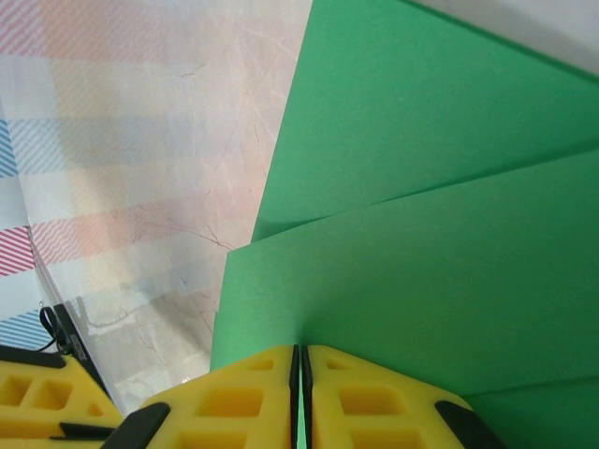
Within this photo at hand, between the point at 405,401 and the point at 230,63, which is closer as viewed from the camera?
the point at 405,401

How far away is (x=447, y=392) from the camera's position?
0.214 feet

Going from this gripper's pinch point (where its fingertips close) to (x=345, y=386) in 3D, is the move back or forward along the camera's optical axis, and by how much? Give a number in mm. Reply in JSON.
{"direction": "back", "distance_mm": 24}

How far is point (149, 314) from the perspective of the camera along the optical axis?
198 mm

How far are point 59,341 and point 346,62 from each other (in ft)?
1.685

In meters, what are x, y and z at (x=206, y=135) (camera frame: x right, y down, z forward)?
(-0.027, -0.028, 0.113)

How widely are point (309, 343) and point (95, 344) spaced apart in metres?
0.337

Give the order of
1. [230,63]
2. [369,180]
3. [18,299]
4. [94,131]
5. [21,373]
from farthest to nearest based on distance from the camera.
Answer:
[18,299]
[94,131]
[21,373]
[230,63]
[369,180]

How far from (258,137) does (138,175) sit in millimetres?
94

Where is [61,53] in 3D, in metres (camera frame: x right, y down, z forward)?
(-0.138, -0.102, 0.215)

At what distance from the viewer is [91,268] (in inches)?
11.31

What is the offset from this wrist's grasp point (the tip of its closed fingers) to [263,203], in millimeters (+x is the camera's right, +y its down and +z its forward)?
(-10, -41, 5)

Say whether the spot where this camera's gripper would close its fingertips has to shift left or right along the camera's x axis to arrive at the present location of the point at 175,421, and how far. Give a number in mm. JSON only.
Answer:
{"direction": "left", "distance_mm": 20}

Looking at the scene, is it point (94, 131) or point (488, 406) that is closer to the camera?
point (488, 406)

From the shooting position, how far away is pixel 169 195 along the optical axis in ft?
0.469

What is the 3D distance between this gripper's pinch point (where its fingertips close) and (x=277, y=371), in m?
0.020

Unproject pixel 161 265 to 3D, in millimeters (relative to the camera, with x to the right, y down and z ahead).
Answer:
(-61, 18, 167)

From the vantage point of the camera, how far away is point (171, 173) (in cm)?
13.7

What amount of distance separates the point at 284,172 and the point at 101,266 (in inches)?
8.59

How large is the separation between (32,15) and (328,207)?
0.287 meters

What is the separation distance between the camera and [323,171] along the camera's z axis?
7.9 centimetres

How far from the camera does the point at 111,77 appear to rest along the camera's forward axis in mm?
162

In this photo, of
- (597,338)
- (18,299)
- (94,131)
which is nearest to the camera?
(597,338)

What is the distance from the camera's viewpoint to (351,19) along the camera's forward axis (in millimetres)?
66

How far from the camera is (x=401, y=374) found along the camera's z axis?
0.237ft

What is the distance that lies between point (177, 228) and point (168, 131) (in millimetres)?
37

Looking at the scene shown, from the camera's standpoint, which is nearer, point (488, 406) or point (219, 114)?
point (488, 406)
